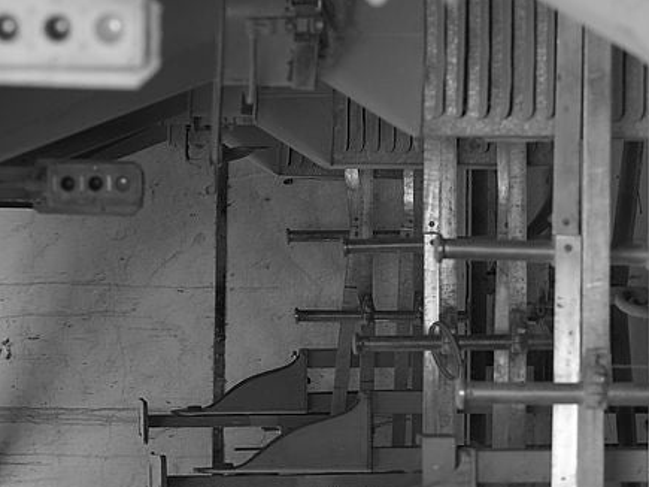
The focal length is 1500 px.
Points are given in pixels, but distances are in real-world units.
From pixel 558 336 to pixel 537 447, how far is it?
97cm

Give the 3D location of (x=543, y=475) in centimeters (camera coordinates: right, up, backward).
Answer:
(71, -75, -484)

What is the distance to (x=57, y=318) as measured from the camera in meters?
9.32

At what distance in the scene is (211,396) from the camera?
927cm

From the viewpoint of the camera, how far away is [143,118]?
6.32 metres

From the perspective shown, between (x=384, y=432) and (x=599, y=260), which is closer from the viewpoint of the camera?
(x=599, y=260)

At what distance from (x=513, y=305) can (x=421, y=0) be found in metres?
1.28

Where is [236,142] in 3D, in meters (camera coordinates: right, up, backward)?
(-0.46, 0.53, -7.90)

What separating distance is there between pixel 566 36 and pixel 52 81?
245 cm

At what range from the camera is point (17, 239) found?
934 cm

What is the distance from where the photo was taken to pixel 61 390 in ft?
30.5

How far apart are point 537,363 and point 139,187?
10.0ft

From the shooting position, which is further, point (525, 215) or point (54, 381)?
point (54, 381)

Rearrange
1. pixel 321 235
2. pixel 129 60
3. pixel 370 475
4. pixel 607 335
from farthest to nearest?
pixel 321 235 → pixel 370 475 → pixel 607 335 → pixel 129 60

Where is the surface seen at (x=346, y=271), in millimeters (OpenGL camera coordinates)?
(120, -147, -8018)

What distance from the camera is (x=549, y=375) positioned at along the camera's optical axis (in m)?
6.82

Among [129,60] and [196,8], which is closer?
[129,60]

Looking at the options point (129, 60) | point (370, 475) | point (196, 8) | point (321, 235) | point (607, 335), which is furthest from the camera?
point (321, 235)

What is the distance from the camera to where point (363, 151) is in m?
6.99

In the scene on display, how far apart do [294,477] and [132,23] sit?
439cm

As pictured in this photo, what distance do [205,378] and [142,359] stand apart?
1.33 ft

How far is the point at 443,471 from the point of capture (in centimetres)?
474

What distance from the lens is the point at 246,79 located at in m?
5.23
